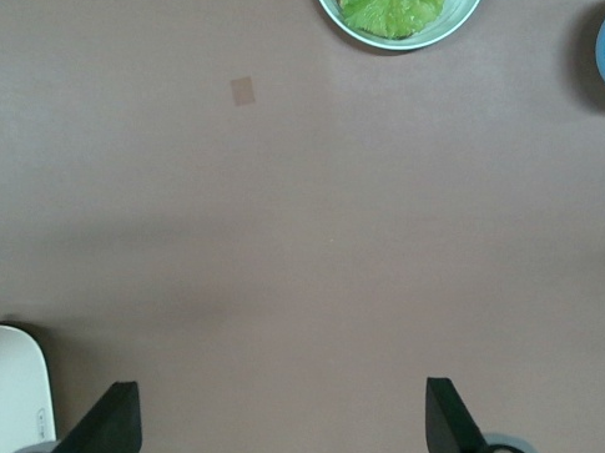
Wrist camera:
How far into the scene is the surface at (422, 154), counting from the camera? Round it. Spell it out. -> fifty-six centimetres
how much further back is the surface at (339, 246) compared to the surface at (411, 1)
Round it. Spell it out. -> eight centimetres
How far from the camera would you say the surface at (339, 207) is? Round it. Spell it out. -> fifty-seven centimetres
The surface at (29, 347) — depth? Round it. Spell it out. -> fifty-seven centimetres
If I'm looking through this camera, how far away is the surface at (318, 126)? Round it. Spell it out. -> fifty-six centimetres
